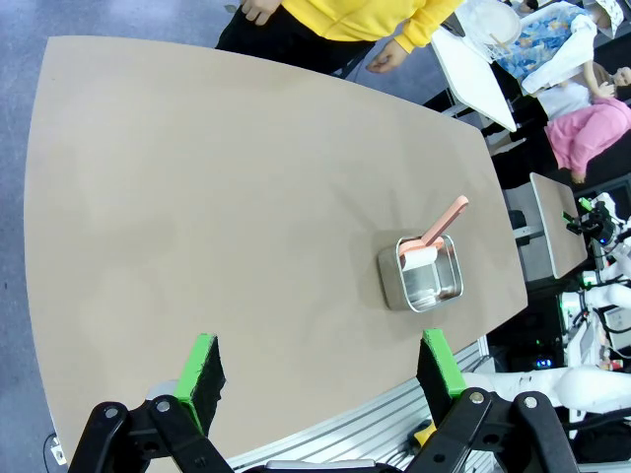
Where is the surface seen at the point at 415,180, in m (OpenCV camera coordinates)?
(0.218, -0.132, 0.742)

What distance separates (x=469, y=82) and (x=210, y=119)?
114.7cm

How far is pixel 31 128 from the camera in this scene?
1.065ft

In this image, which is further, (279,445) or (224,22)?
(224,22)

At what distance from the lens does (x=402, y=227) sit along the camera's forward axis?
67.6cm

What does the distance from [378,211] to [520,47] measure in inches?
66.04

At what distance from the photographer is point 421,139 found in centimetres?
80.8

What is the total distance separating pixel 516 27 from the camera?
1.203 m

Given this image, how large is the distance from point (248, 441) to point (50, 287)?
0.983ft

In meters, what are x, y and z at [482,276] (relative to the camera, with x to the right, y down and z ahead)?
(0.422, 0.086, 0.829)

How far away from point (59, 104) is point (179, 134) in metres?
0.175

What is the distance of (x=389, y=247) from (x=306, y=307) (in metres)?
0.177

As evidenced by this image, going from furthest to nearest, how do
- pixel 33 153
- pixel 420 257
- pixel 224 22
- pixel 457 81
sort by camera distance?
pixel 224 22, pixel 457 81, pixel 420 257, pixel 33 153

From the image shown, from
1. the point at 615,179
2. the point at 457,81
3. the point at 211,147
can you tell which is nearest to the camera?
the point at 211,147

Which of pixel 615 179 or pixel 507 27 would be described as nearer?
pixel 507 27

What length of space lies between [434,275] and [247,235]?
401 mm

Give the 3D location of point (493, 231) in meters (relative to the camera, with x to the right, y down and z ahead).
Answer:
(0.508, -0.031, 0.930)

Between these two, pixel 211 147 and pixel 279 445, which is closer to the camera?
pixel 211 147

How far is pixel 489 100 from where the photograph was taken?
1299mm

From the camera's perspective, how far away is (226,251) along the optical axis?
45.2 centimetres

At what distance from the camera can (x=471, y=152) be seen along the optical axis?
0.970 meters

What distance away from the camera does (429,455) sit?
77 millimetres

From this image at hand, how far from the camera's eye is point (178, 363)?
379 mm
